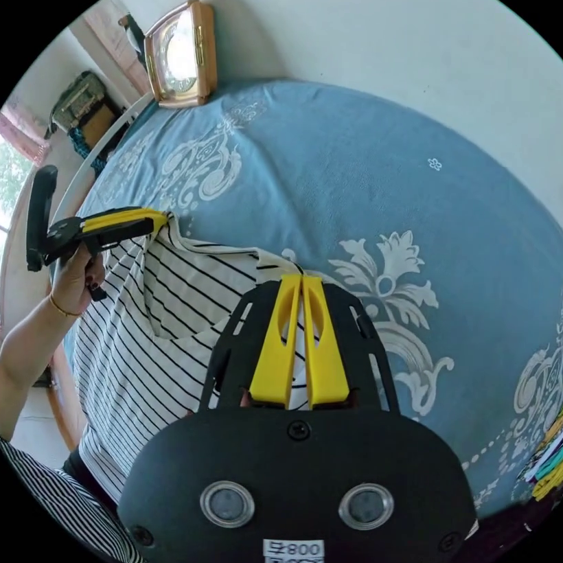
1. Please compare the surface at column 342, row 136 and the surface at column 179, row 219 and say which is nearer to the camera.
surface at column 342, row 136
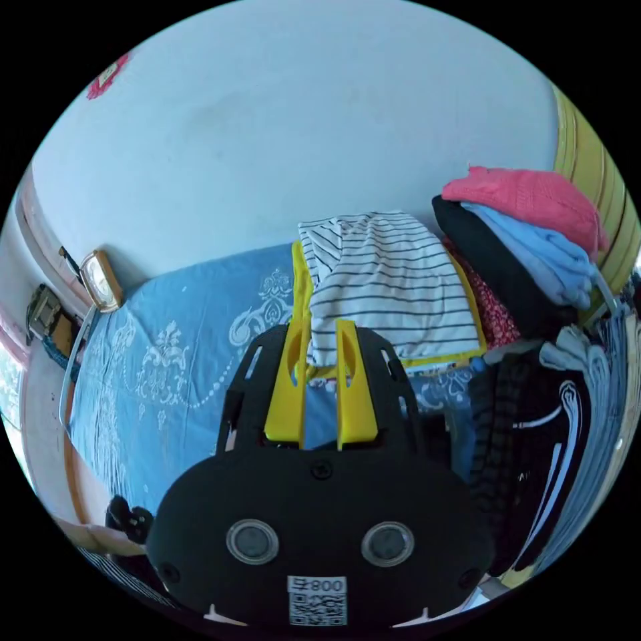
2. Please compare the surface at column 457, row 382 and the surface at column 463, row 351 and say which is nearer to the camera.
surface at column 463, row 351
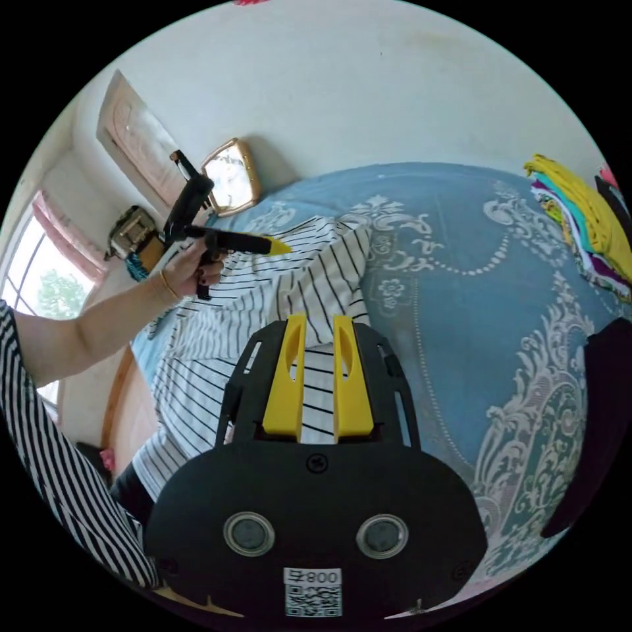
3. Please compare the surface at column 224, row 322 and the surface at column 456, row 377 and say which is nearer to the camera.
surface at column 456, row 377
